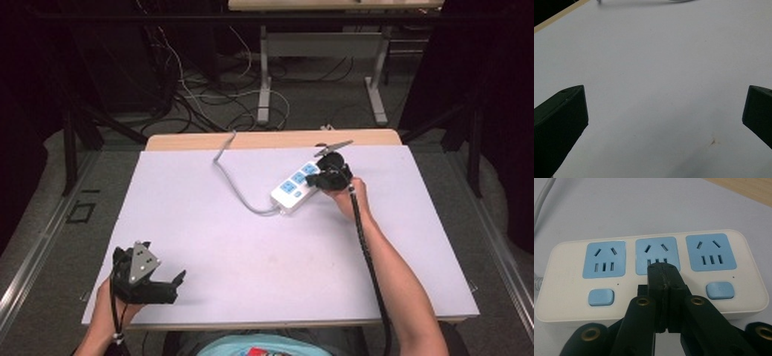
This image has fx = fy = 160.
### How far away does the spot at pixel (766, 331) sit from the point where this was shot?
0.059 m

### How far away does the power strip located at (563, 300) sit from the point where this was shot?
0.115 m

### How far away does the spot at pixel (570, 222) sit from the point where this was shot?
0.191 m

